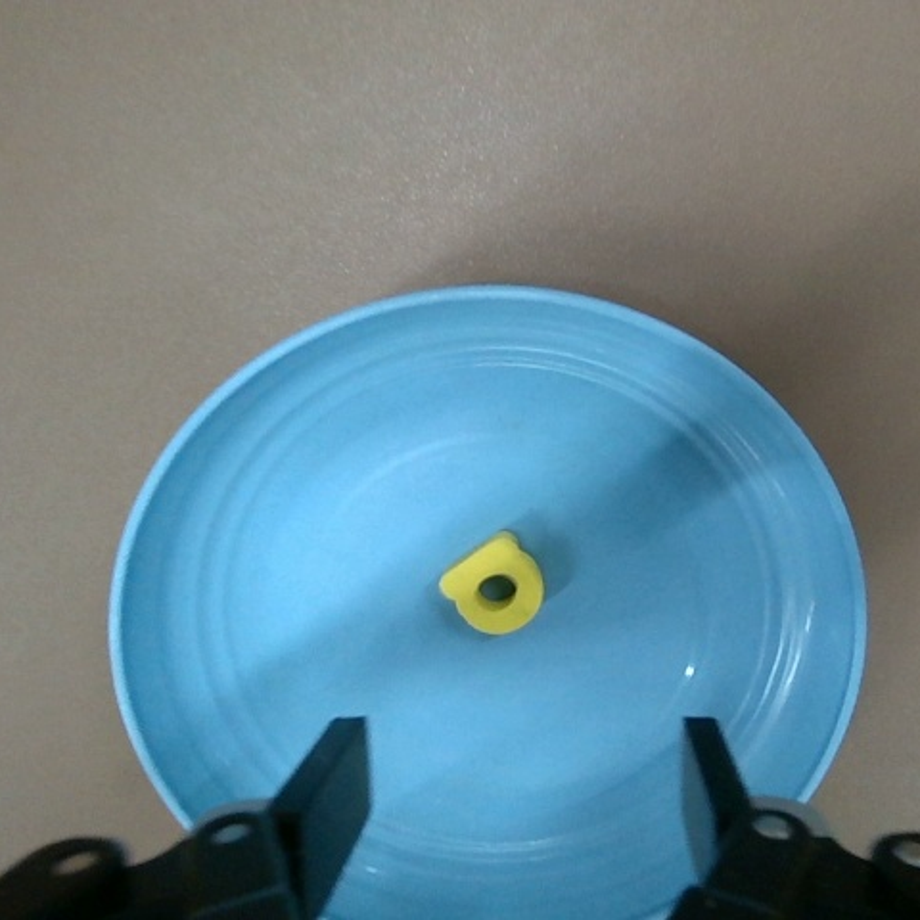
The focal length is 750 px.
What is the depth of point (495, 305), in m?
0.175
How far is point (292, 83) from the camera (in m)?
0.180
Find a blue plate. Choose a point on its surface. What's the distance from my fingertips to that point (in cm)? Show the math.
Where the fingertips would meet: at (524, 749), depth ≈ 16.4 cm
Blue plate: at (299, 499), depth ≈ 20.0 cm
Forward = object depth − fingertip depth = 20.0 − 16.4 = 3.6 cm
Right of the fingertips ≈ -6.3 cm
Down from the fingertips ≈ -5.4 cm
Straight-line distance = √(forward² + right² + down²) = √(3.6² + (-6.3)² + (-5.4)²) = 9.0 cm
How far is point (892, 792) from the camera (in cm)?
24.4
